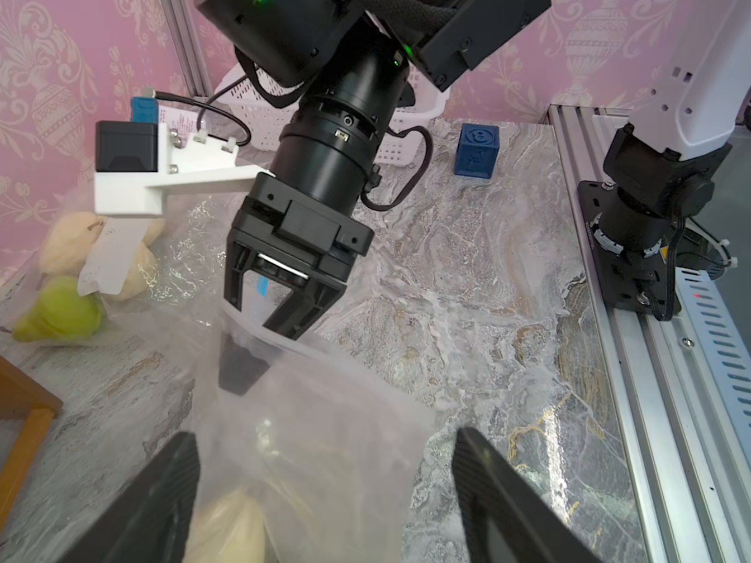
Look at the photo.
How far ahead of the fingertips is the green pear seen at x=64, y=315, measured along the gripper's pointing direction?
Roughly 248 mm ahead of the tips.

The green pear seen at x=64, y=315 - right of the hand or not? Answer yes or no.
no

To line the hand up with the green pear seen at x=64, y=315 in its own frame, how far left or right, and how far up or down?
Go 270 mm to the left and 157 mm down.

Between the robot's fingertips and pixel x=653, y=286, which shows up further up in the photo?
Pixel x=653, y=286 is further up in the photo.

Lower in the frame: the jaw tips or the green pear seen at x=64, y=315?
The jaw tips are lower in the frame.

